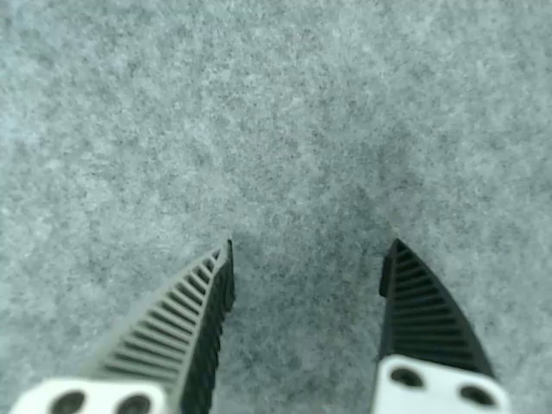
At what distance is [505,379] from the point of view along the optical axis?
14.2cm

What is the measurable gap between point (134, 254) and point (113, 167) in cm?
2.5

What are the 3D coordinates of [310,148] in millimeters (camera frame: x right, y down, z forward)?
(11, -19, 117)

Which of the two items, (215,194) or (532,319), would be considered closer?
(215,194)

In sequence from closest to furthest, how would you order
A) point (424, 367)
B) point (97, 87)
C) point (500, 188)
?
point (424, 367)
point (97, 87)
point (500, 188)

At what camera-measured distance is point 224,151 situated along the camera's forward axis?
4.42 inches

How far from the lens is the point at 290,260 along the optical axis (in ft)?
0.393

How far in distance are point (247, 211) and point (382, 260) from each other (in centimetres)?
4.7

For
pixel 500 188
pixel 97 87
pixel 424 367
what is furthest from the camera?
pixel 500 188

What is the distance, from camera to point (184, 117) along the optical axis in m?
0.109

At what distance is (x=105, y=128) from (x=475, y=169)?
0.116 meters

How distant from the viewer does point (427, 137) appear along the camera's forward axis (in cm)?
12.6

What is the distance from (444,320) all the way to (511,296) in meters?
0.066

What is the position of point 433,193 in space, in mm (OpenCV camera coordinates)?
(52, -6, 128)

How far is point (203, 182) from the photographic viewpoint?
112mm

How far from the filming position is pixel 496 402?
6.9cm

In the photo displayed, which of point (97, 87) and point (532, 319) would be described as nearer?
point (97, 87)

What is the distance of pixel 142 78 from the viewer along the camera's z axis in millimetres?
105

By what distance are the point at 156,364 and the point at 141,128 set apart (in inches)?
2.41

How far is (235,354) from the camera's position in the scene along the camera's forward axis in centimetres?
12.0

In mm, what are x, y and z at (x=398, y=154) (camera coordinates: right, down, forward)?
(39, -18, 124)

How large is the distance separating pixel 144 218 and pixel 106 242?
12mm
